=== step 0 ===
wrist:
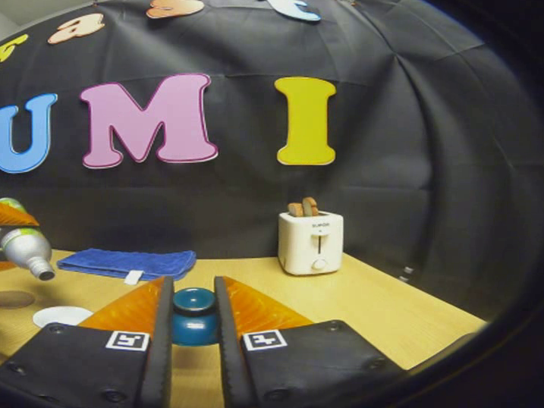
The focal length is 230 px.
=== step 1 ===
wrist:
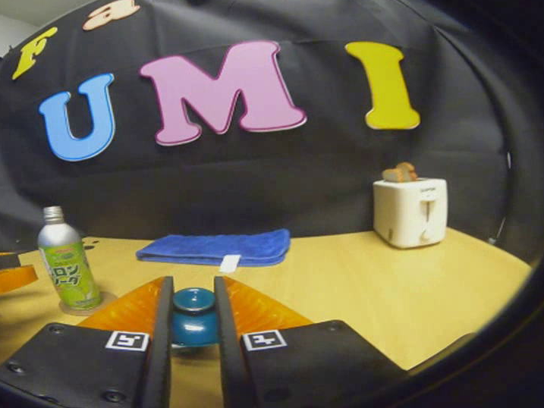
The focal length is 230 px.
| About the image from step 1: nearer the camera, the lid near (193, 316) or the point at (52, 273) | The lid near (193, 316) |
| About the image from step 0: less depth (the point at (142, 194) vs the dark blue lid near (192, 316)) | The dark blue lid near (192, 316) |
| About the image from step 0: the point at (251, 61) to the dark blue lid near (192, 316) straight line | 62.3 cm |
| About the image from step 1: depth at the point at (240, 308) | 10.3 cm |
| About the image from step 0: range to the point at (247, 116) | 52.5 cm |
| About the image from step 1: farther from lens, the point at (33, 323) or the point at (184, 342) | The point at (33, 323) |
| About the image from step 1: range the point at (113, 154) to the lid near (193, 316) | 60.4 cm |
